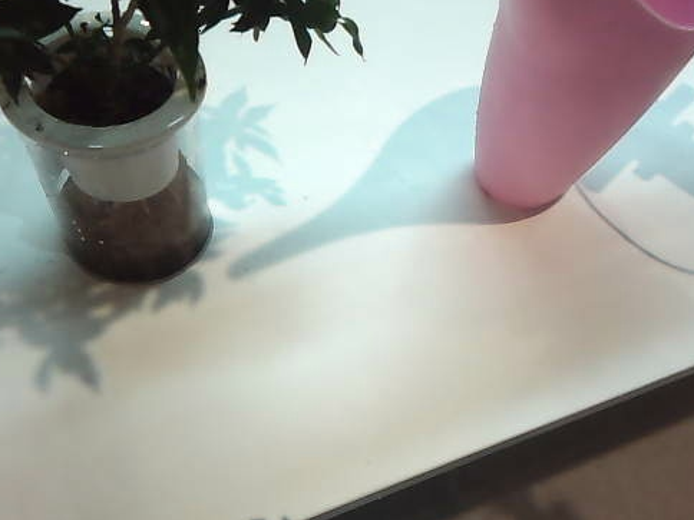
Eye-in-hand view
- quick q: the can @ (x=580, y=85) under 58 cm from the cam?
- Yes
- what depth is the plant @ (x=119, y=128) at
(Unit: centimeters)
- Approximately 34.1 cm
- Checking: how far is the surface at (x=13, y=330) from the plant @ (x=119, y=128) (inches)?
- Approximately 6.6 in
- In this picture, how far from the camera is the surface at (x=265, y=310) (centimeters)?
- Approximately 44.7 cm
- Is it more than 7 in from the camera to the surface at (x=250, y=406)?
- Yes
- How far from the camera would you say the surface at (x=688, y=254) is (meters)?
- Approximately 0.518 m
